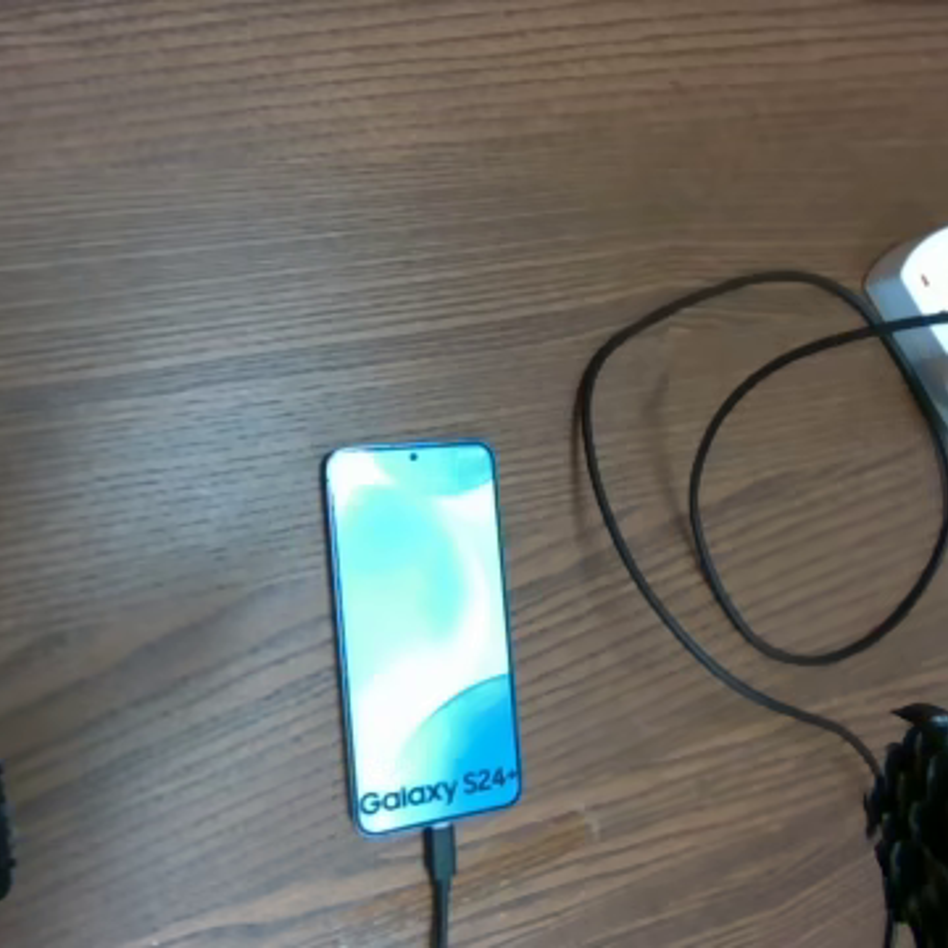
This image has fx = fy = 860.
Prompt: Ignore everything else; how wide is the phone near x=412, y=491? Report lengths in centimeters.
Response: A grasp on the phone near x=412, y=491 requires a jaw opening of about 7.3 centimeters.

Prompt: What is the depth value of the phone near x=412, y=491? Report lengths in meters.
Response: The phone near x=412, y=491 has a depth from the camera of 0.359 meters.

